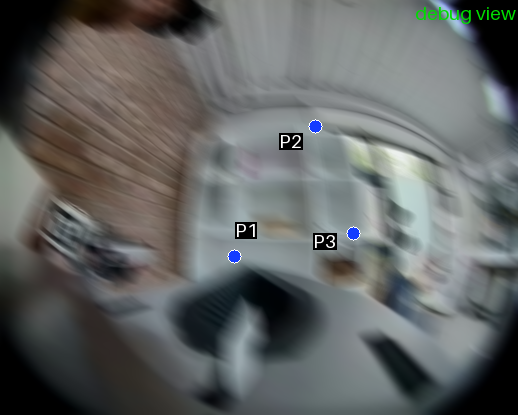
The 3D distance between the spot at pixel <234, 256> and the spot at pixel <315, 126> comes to 1.41 m.
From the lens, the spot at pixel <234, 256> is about 0.90 m away.
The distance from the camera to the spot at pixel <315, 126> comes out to 1.03 m.
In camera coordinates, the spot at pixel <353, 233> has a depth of 0.52 m.
